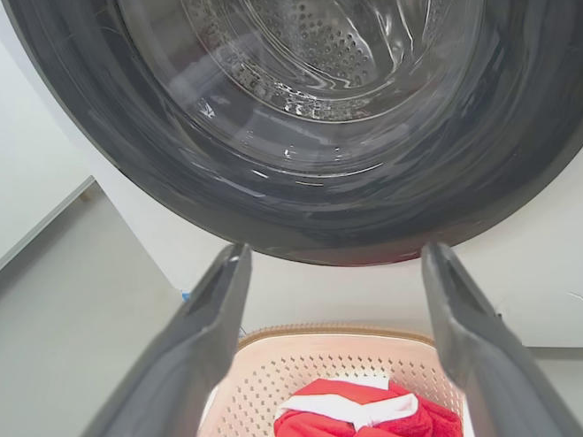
| depth to the surface at column 287, row 383 | 52.9 cm |
| the surface at column 172, row 35 camera range | 42.8 cm |
| the surface at column 188, row 198 camera range | 47.3 cm |
| depth reading for the surface at column 432, row 63 | 35.8 cm |
| camera depth of the surface at column 354, row 96 | 41.3 cm |
